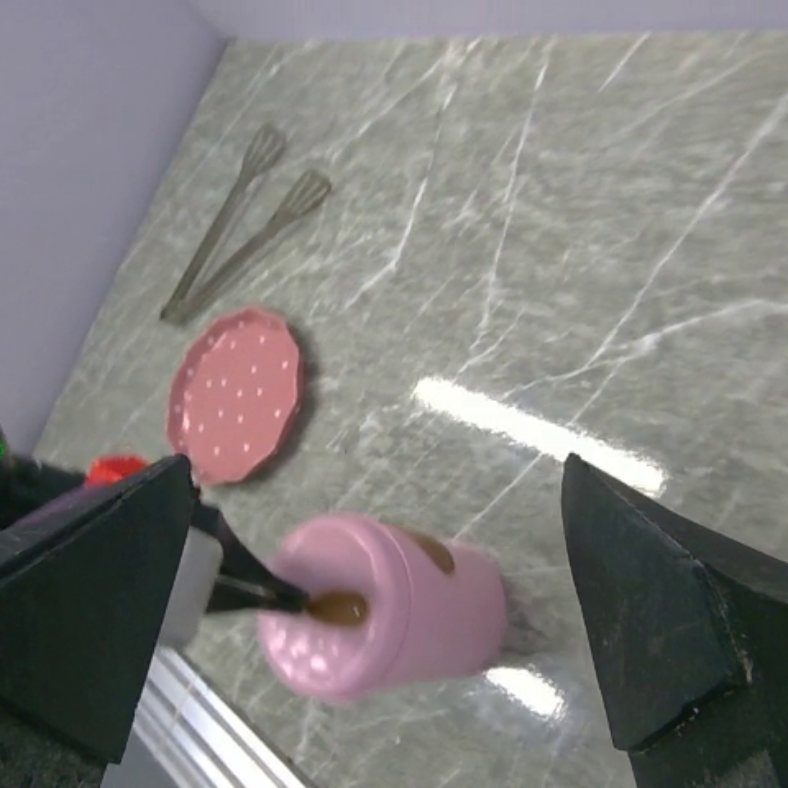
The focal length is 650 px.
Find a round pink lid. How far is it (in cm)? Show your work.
Position in the image: (339, 550)
Edge pixels: (316, 697), (355, 514)
Size in the image = √((355 - 316)² + (697 - 514)²) = 187 px
True size ≈ 10.5 cm
Distance from the camera = focal length · true size / size in the image = 650 · 10.5 / 187 = 36.5 cm
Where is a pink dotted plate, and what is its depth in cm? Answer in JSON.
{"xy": [240, 376], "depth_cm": 70.1}
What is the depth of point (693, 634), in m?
0.082
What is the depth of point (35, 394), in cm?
92.0
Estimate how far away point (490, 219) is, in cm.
59.6
